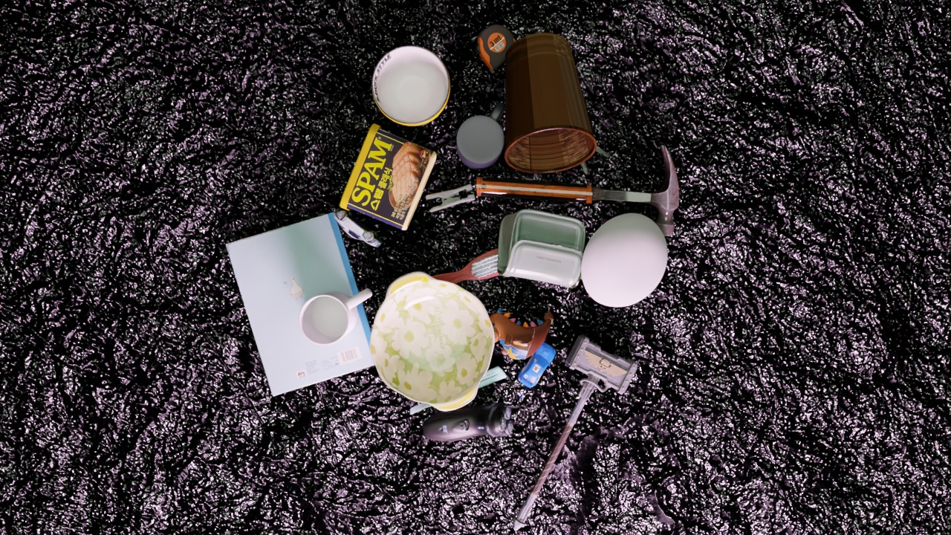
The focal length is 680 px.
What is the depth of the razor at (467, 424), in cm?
106.2
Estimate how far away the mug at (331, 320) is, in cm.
103.1
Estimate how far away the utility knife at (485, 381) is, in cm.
108.8
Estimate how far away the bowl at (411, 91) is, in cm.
104.3
